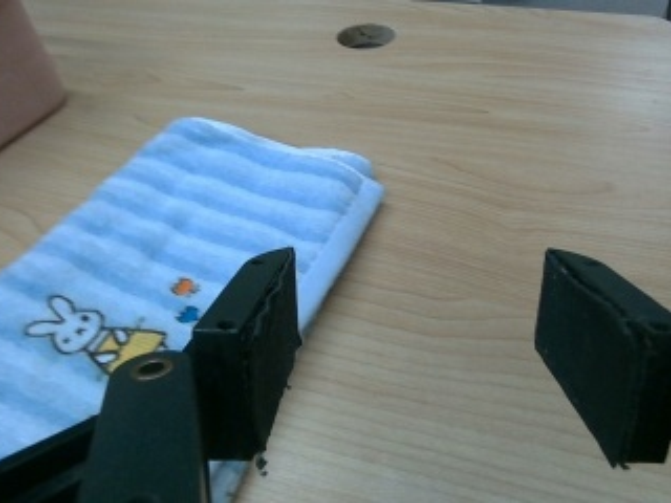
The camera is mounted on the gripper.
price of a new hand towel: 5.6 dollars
- Need depth of the surface at [250, 298] from the camera. [metres]
= 0.080
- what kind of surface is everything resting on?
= a light wood-grain tabletop
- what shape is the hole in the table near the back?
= it's round, though it looks like an oval from this angle.
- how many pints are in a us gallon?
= there are 8 pints in a us gallon.
- For this image, determine the depth of the towel at [145, 260]. [metres]
= 0.205
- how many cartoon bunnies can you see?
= just one
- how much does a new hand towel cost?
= a new hand towel costs 5.6 dollars.
